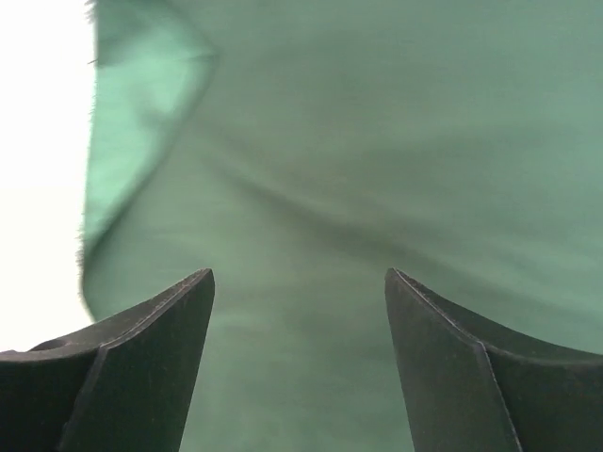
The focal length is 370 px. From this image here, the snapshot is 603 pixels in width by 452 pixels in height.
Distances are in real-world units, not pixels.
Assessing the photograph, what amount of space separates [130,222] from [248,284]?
0.331 feet

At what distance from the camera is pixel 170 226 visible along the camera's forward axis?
260 millimetres

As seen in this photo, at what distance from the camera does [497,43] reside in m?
0.179

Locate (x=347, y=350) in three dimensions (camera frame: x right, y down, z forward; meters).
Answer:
(0.029, 0.078, 0.239)

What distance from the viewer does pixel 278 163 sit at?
0.226 meters

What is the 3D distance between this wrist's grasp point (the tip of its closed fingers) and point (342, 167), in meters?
0.090

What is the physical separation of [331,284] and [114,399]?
17.0 cm

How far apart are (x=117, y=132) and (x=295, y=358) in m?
0.200

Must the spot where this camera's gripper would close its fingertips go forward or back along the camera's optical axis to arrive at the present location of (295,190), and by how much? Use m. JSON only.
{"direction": "forward", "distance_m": 0.077}

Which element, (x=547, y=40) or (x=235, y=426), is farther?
(x=235, y=426)

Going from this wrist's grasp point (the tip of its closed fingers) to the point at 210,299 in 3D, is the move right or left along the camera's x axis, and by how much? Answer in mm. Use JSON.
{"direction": "left", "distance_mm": 35}

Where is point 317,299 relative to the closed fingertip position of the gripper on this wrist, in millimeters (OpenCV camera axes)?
(12, 26, 89)

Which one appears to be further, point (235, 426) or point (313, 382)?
point (235, 426)

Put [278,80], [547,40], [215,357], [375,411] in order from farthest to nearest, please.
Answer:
1. [215,357]
2. [375,411]
3. [278,80]
4. [547,40]

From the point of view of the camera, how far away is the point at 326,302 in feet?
0.776

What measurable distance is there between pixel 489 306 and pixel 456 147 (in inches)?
3.57

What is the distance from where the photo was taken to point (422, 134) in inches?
7.81

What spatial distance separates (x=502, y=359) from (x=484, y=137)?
15.6 centimetres

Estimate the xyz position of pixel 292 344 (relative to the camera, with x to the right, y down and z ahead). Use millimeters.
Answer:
(-6, 77, 251)

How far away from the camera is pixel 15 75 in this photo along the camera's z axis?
10.74 inches

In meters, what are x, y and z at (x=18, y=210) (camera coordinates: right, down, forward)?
(-0.235, -0.016, 0.303)

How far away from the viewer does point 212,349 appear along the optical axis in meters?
0.272

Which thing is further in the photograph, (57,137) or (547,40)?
(57,137)

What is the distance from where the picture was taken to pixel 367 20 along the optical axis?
0.194 meters

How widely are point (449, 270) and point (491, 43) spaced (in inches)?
4.67

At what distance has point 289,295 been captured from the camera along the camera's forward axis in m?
0.243

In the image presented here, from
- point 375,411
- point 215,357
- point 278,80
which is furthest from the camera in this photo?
point 215,357
